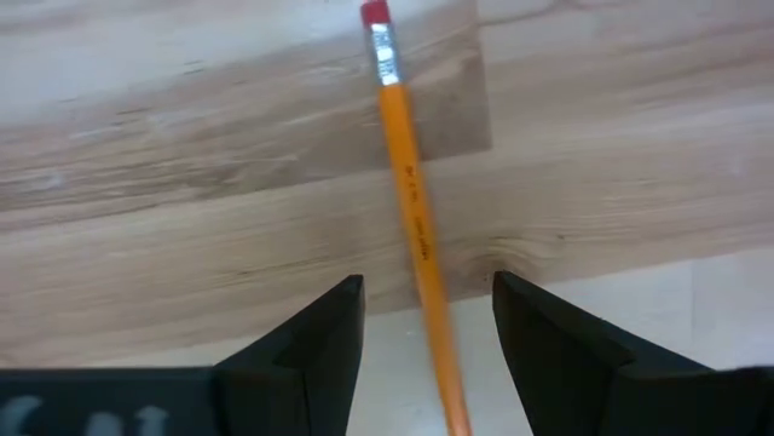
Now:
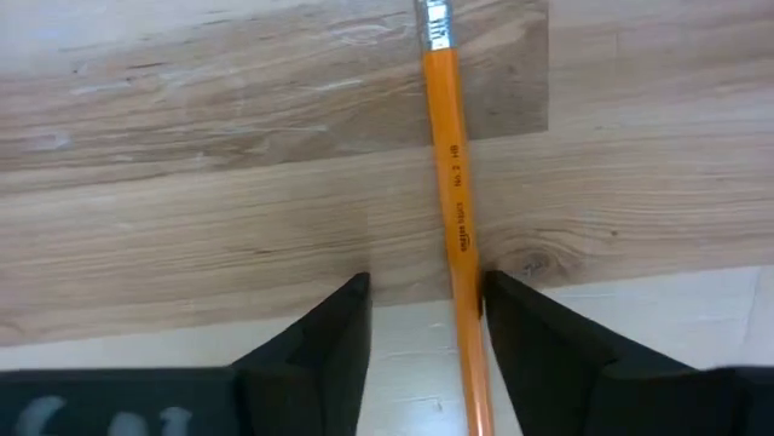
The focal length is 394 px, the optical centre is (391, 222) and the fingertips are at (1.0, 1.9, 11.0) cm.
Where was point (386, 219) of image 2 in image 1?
[355, 236]
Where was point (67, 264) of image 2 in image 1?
[63, 294]
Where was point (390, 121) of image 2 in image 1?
[352, 148]
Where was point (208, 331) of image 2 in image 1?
[198, 350]
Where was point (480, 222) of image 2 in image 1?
[440, 233]
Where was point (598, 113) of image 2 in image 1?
[535, 131]
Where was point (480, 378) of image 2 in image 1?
[454, 382]
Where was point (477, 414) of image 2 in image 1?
[453, 417]
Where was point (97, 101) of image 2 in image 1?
[90, 144]
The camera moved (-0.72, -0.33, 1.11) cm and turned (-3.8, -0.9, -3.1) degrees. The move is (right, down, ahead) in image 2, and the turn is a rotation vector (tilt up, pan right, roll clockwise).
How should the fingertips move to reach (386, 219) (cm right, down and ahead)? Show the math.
Match in image 1: (355, 236)
Lens distortion: small
Without the rotation = (355, 236) rotated by (3.8, 0.9, 3.1) degrees = (361, 208)
Disparity in x = 361 − 386 = -25 px
Pixels from centre = 361 − 391 = -30 px
Depth = (focal length × move right − pixels from centre × move ahead) / disparity = (394 × (-0.72) − (-30) × 1.11) / (-25) = (-283.68 − (-33.3)) / (-25) = -250.38 / (-25) = 10.0 cm
Right of the camera = (x − centre x) × depth / focal length = (386 − 391) × 10.0 / 394 = -0.1 cm
Down from the camera = (y − centre y) × depth / focal length = (219 − 222) × 10.0 / 394 = -0.1 cm
From the fingertips = (right, down, depth) − fingertips = (-0.1, -0.1, 10.0) − (1.0, 1.9, 11.0) = (-1.1, -2.0, -1.0) cm
Between the fingers? no
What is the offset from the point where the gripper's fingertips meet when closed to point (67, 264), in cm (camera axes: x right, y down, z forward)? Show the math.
Match in image 1: (63, 294)
Lens distortion: small
Without the rotation = (63, 294) rotated by (3.8, 0.9, 3.1) degrees = (73, 249)
Disparity in y = 249 − 264 = -15 px
Pixels from centre = 249 − 222 = 27 px
Depth = (focal length × move down − pixels from centre × move ahead) / disparity = (394 × (-0.33) − 27 × 1.11) / (-15) = (-130.02 − 29.97) / (-15) = -159.99 / (-15) = 10.7 cm
Right of the camera = (x − centre x) × depth / focal length = (67 − 391) × 10.7 / 394 = -8.8 cm
Down from the camera = (y − centre y) × depth / focal length = (264 − 222) × 10.7 / 394 = 1.1 cm
From the fingertips = (right, down, depth) − fingertips = (-8.8, 1.1, 10.7) − (1.0, 1.9, 11.0) = (-9.8, -0.8, -0.3) cm
Between the fingers? no
